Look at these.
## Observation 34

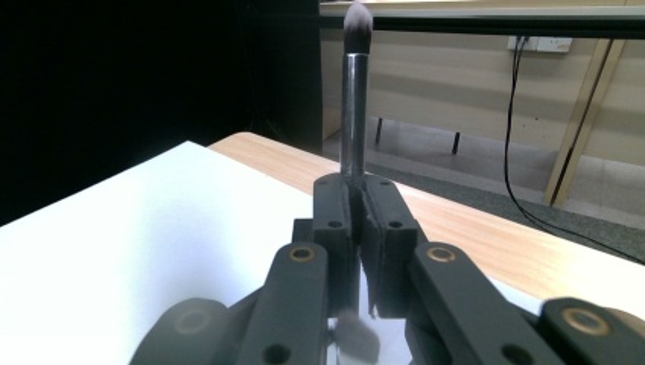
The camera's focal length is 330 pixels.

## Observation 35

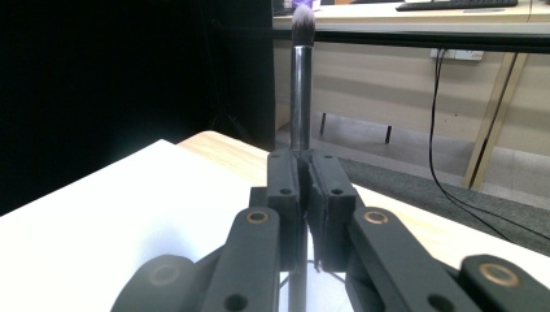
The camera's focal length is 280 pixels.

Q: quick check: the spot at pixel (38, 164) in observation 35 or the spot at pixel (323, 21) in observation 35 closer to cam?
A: The spot at pixel (38, 164) in observation 35
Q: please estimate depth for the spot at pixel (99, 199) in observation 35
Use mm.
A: 393 millimetres
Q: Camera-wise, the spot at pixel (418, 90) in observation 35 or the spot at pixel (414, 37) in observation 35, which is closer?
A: The spot at pixel (414, 37) in observation 35
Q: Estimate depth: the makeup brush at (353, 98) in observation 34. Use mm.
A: 80 millimetres
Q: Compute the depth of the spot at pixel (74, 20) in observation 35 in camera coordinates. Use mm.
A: 849 millimetres
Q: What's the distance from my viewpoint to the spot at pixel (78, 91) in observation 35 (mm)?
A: 899 millimetres
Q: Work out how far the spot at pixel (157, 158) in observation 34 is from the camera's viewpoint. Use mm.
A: 485 millimetres
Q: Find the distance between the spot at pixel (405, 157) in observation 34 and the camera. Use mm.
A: 1752 millimetres
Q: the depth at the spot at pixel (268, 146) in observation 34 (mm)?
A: 533 millimetres
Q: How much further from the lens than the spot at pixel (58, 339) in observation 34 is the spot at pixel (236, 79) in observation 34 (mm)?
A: 1091 millimetres
